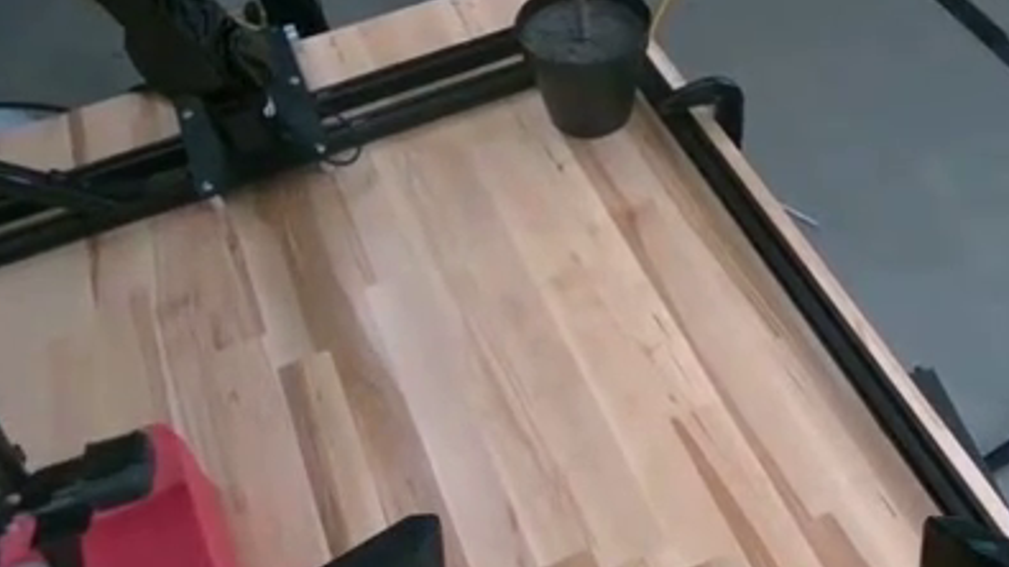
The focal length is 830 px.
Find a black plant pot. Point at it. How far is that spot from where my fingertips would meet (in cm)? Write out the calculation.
Where the fingertips would meet: pixel (699, 545), depth ≈ 10.9 cm
Black plant pot: pixel (588, 70), depth ≈ 71.0 cm
Ahead = object depth − fingertip depth = 71.0 − 10.9 = 60.1 cm
Right of the fingertips ≈ -3.6 cm
Down from the fingertips ≈ -30.4 cm
Straight-line distance = √(ahead² + right² + down²) = √(60.1² + (-3.6)² + (-30.4)²) = 67.4 cm
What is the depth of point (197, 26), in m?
0.643
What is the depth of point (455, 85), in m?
0.823
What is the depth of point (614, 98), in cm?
75.3
